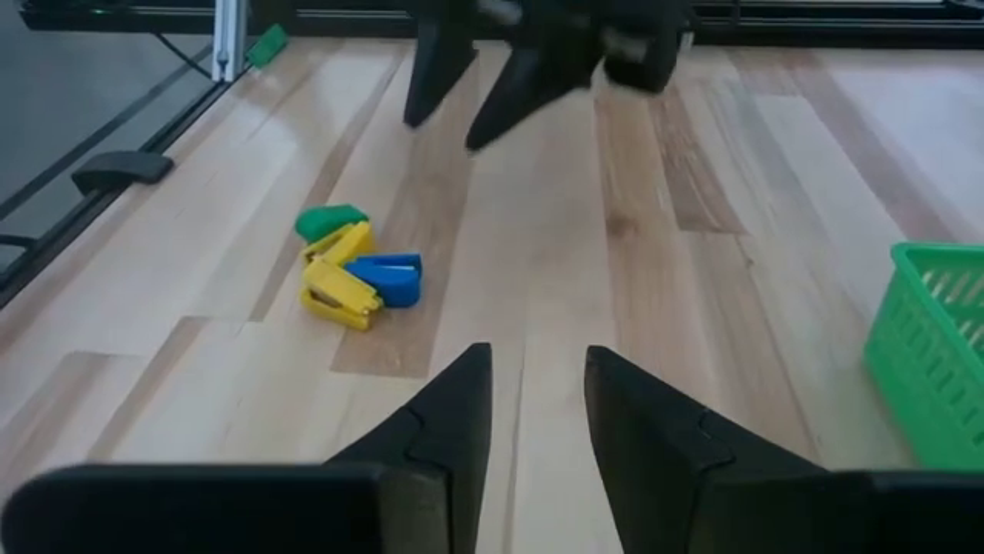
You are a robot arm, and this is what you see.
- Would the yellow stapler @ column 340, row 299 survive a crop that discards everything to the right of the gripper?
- Yes
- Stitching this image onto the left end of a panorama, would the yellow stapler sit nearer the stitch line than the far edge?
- No
